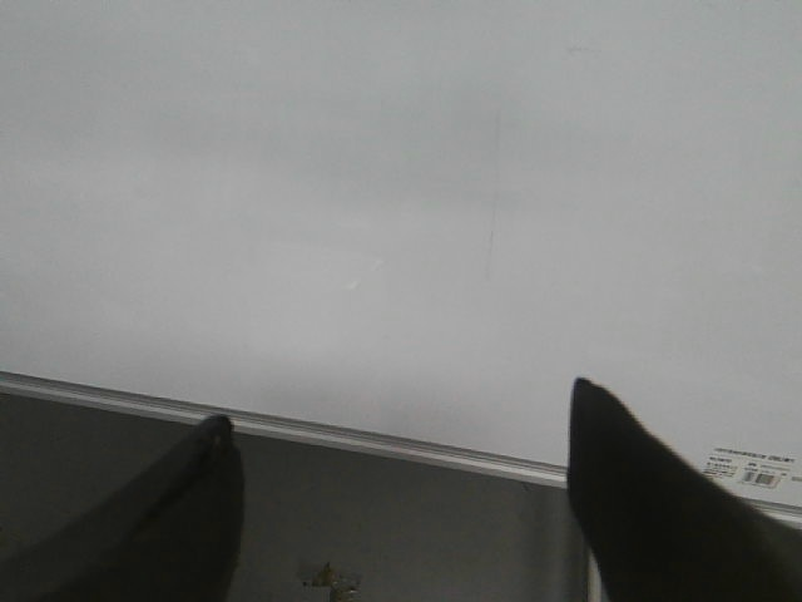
My fingers vs the whiteboard seen at (394, 218): how far apart, left to right in cm?
Answer:
0.6 cm to the left
Along the approach vector, what's the offset from the TCP to the whiteboard seen at (394, 218) in cm?
Answer:
About 20.8 cm
